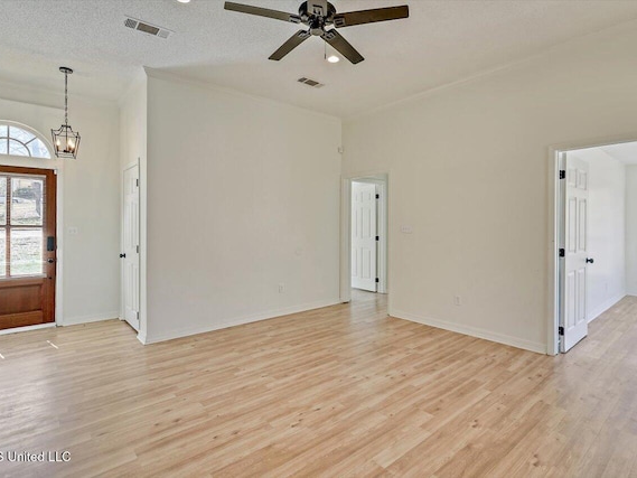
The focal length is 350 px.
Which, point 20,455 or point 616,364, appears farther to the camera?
point 616,364

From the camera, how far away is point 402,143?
16.6 feet

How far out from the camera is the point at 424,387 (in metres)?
2.97

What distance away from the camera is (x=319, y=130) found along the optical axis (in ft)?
19.1

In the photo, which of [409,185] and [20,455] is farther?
[409,185]

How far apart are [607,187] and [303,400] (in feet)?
19.6

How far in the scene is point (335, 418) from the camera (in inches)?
100

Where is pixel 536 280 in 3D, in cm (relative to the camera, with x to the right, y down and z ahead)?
(239, 45, 371)

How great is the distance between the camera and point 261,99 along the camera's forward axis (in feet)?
16.7

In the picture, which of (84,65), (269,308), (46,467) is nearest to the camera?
(46,467)

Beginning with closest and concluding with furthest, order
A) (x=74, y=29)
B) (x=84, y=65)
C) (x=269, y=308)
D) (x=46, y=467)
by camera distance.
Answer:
(x=46, y=467)
(x=74, y=29)
(x=84, y=65)
(x=269, y=308)

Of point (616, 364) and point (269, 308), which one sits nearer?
point (616, 364)

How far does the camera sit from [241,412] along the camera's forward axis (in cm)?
266

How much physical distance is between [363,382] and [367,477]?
3.85 feet

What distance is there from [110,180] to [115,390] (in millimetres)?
3442

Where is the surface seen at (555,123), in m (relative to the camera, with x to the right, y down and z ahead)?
(2.48, -1.20, 3.52)

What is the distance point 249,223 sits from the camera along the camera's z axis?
5.06 m

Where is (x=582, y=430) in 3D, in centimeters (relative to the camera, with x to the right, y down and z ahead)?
(181, 131, 231)

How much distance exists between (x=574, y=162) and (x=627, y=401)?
2489 mm

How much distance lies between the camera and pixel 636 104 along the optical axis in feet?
9.87

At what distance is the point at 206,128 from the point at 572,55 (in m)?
4.21

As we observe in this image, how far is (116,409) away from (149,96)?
3335 millimetres

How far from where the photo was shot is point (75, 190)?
5.11m
